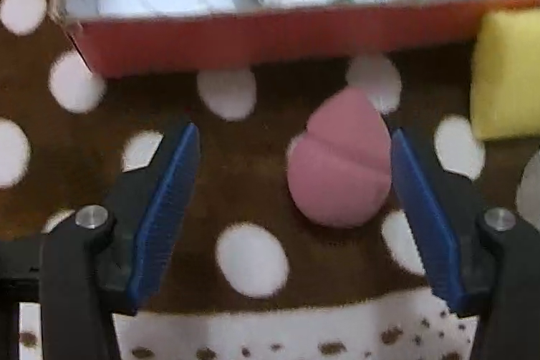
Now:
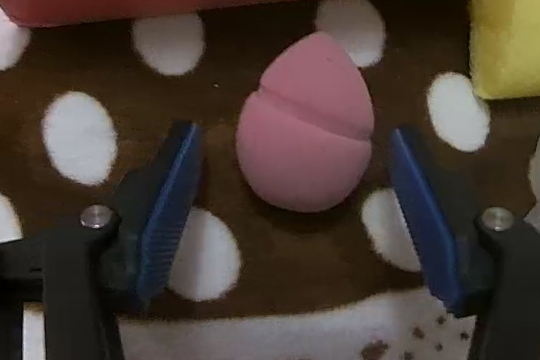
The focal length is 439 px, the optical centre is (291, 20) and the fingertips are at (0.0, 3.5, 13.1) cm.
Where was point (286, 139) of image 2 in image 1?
[324, 172]
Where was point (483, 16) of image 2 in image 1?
[482, 73]
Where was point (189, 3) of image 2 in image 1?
[243, 60]
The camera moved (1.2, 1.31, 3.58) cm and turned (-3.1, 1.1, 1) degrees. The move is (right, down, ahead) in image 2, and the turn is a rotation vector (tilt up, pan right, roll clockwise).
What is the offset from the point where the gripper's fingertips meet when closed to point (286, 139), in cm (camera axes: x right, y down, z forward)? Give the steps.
Match in image 1: (324, 172)
Lens distortion: too large to triangulate
Depth ≈ 10.5 cm
Right of the camera = (x - centre x) * depth / focal length = (286 - 291) * 10.5 / 439 = -0.1 cm
Down from the camera = (y - centre y) * depth / focal length = (139 - 20) * 10.5 / 439 = 2.8 cm
Offset = (right, down, depth) - fingertips = (-0.1, 2.8, 10.5) - (0.0, 3.5, 13.1) = (-0.1, -0.7, -2.6) cm
Between the fingers? maybe
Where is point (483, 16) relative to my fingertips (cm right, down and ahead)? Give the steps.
Match in image 1: (482, 73)
Lens distortion: too large to triangulate
Depth ≈ 14.2 cm
Right of the camera ≈ 6.7 cm
Down from the camera ≈ -0.1 cm
Offset = (right, down, depth) - fingertips = (6.7, -0.1, 14.2) - (0.0, 3.5, 13.1) = (6.7, -3.6, 1.1) cm
Between the fingers? no
